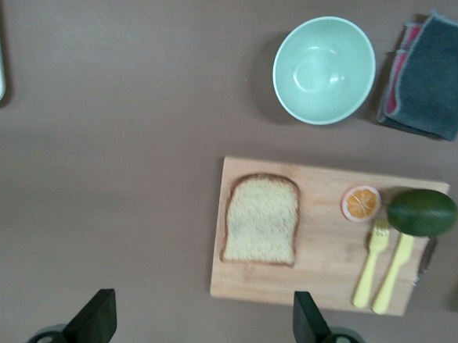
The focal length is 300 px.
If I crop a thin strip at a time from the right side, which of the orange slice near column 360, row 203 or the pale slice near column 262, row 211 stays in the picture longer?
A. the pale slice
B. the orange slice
A.
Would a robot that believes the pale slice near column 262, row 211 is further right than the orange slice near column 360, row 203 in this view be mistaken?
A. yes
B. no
A.
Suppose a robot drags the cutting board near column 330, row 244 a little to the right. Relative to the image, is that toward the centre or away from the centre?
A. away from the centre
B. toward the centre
A.
